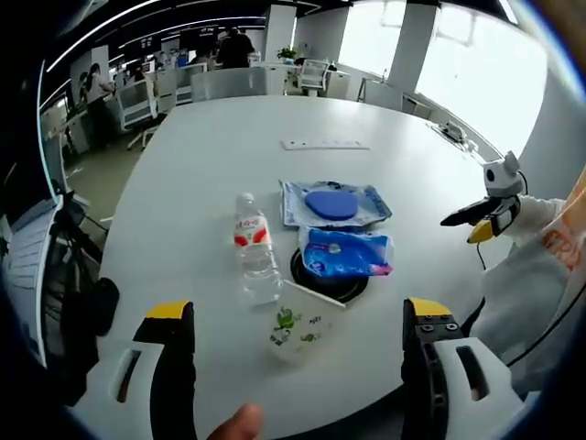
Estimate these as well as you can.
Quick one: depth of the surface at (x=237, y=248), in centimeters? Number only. 24.3
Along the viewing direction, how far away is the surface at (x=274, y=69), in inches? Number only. 92.5
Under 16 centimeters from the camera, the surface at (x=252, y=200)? no
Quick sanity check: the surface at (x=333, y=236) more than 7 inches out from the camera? yes
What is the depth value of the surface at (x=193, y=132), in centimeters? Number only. 53.1
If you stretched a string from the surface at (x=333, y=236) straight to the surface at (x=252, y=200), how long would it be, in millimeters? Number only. 142
